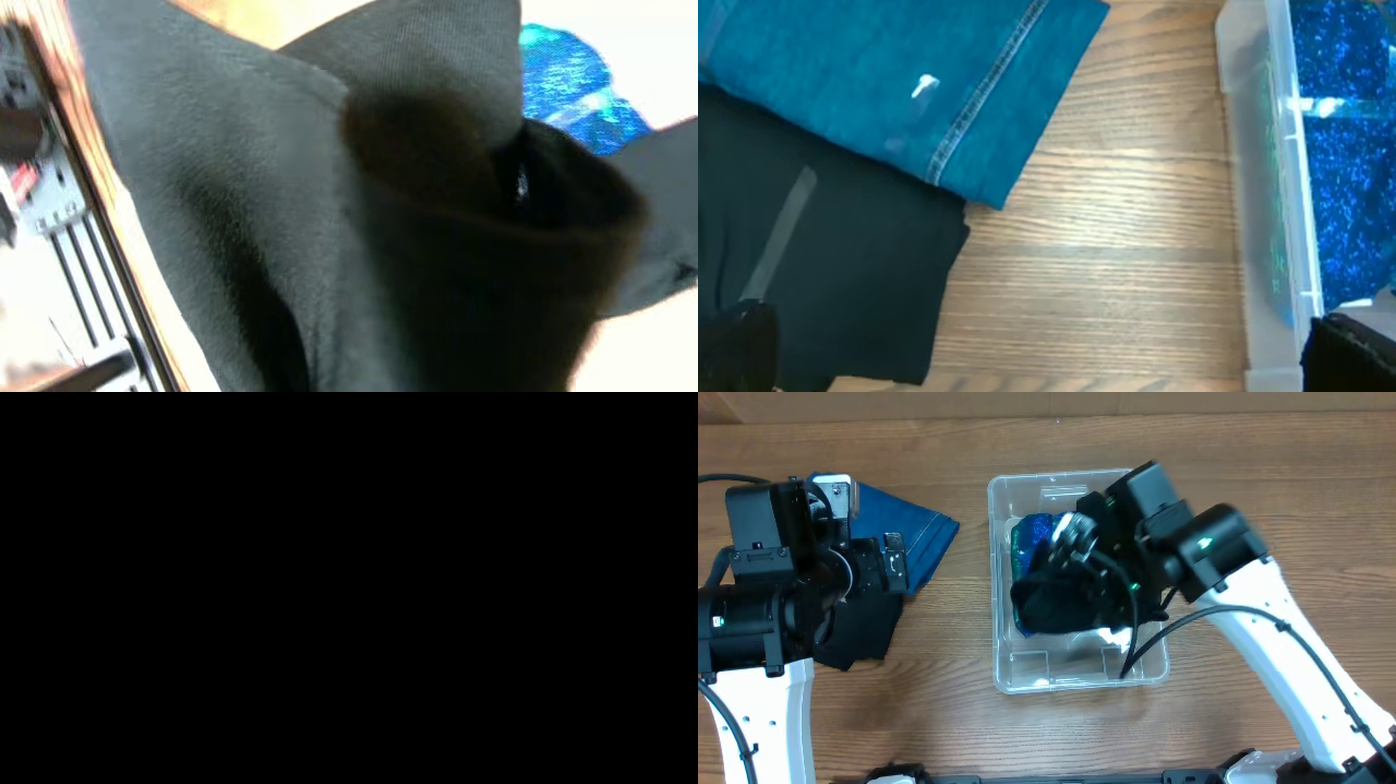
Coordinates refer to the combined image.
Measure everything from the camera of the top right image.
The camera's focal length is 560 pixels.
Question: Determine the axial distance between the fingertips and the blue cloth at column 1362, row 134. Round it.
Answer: 26 centimeters.

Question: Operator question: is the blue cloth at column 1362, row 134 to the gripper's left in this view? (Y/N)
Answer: N.

